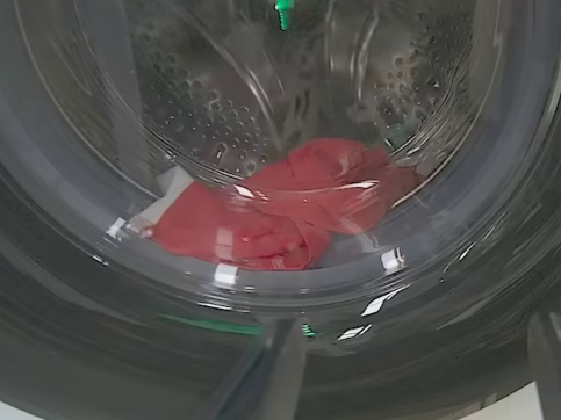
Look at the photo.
What's the z-distance of the red clothes at pixel column 274, row 212 from the camera, in millimetres? Leave out the unit. Answer: 393
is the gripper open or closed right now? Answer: open
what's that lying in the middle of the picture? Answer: some red cloth
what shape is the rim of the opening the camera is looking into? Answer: round
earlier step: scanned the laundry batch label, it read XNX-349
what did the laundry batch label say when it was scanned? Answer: the batch label said XNX-349.
